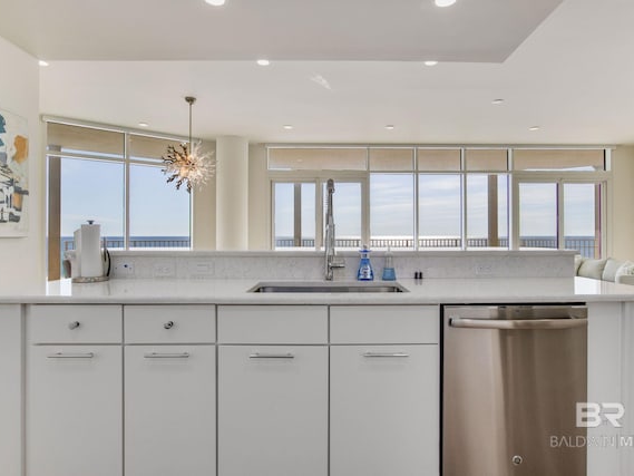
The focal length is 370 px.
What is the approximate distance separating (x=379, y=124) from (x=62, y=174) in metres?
4.57

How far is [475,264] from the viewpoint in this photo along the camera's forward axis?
2179 mm

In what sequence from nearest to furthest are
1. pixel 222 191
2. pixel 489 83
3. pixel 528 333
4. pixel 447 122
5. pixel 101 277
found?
pixel 528 333 < pixel 101 277 < pixel 489 83 < pixel 447 122 < pixel 222 191

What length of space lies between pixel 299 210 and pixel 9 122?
455 centimetres

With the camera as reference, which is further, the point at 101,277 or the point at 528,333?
the point at 101,277

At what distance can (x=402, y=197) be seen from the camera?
261 inches

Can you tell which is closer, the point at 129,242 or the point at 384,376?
the point at 384,376

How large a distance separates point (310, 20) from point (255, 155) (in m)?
4.70

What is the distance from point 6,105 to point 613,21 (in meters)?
4.16

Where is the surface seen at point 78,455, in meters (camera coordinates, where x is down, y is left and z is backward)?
(0.91, 1.00, -1.58)

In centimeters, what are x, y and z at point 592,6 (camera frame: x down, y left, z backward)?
(-153, -182, -235)

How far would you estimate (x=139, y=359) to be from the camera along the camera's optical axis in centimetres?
158

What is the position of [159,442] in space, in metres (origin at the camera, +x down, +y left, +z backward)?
(0.86, 0.66, -1.57)

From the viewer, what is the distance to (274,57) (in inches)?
99.7

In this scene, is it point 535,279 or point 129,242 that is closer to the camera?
point 535,279

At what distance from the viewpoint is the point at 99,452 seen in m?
1.58

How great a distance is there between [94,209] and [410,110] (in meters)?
4.82

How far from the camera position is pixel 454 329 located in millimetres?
1528

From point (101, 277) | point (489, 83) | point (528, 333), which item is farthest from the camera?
point (489, 83)

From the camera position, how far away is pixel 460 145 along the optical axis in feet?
21.1

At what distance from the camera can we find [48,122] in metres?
5.11

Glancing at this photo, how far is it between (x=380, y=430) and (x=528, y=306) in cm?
82

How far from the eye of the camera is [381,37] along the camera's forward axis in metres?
2.20
